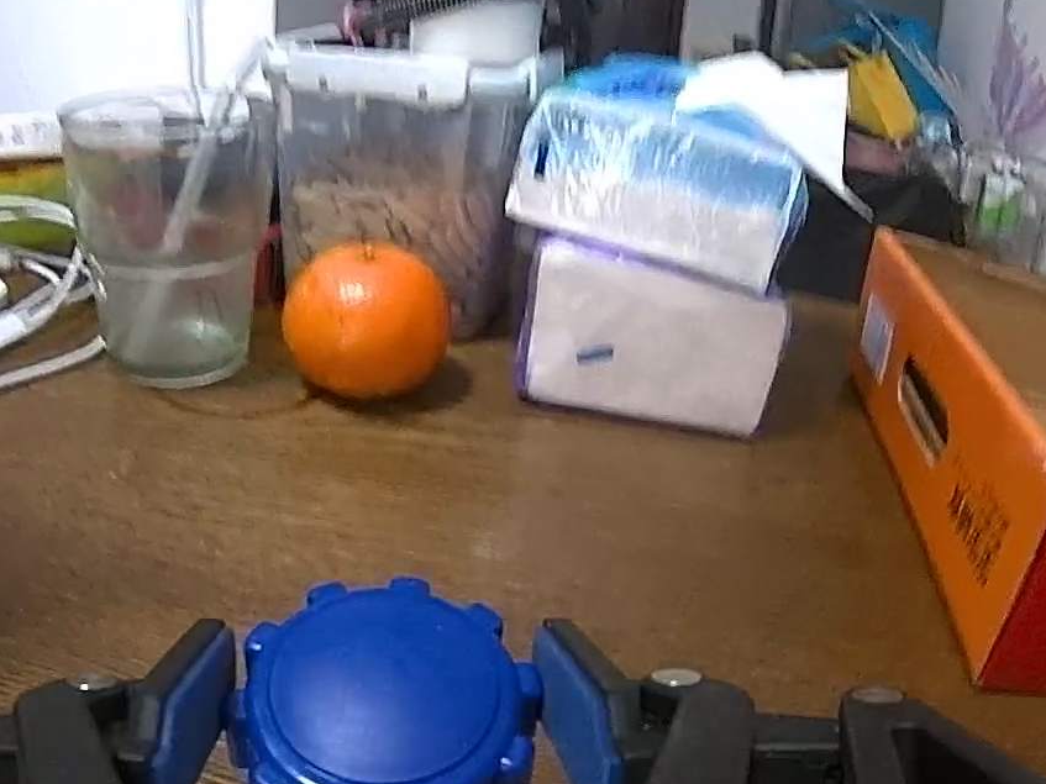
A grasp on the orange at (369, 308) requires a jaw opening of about 64 millimeters.
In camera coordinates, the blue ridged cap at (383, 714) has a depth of 130 millimeters.
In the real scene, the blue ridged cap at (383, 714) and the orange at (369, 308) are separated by 226 millimeters, point to point.
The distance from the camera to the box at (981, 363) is 255 millimeters.
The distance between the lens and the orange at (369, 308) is 340 millimeters.
